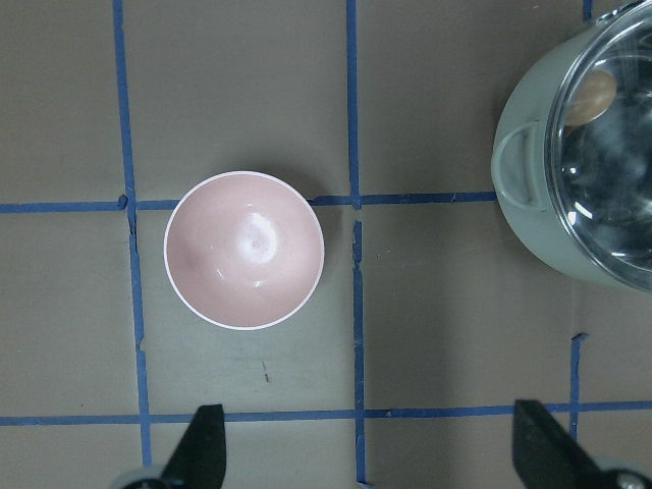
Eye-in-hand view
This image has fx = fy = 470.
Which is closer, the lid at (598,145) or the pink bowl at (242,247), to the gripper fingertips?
pink bowl
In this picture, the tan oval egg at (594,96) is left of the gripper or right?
right
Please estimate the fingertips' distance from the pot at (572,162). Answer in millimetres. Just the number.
402
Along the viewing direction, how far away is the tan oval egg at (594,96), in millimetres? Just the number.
424
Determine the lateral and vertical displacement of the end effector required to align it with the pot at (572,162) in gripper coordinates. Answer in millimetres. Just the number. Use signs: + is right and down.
(223, -105)
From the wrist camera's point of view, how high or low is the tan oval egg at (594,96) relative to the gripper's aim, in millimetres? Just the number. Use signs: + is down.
-162
